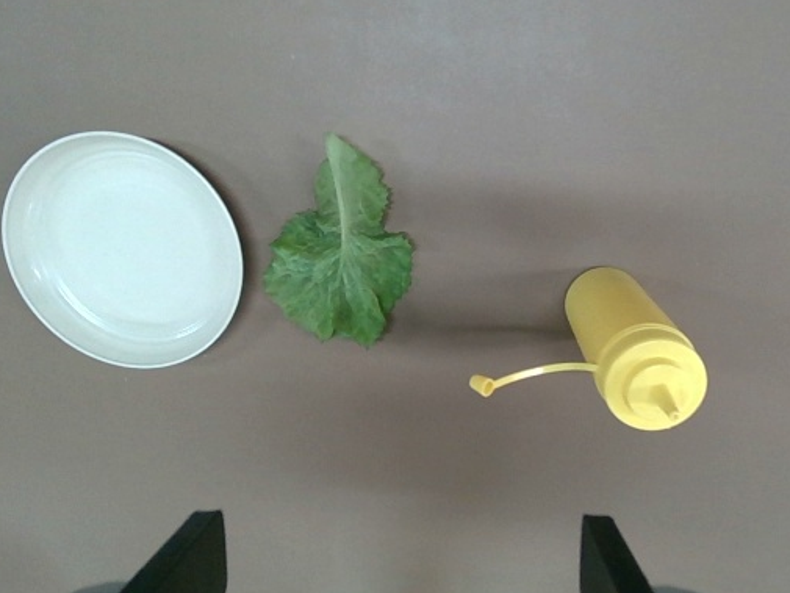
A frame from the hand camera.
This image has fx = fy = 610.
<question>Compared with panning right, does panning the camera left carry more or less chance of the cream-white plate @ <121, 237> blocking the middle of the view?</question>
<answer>more</answer>
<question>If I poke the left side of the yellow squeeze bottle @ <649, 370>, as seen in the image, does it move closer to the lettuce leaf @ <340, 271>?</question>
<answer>no</answer>
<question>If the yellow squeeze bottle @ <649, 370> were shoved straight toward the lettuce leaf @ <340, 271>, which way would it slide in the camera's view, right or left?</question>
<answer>left</answer>
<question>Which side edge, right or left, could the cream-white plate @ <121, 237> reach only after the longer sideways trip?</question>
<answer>right</answer>
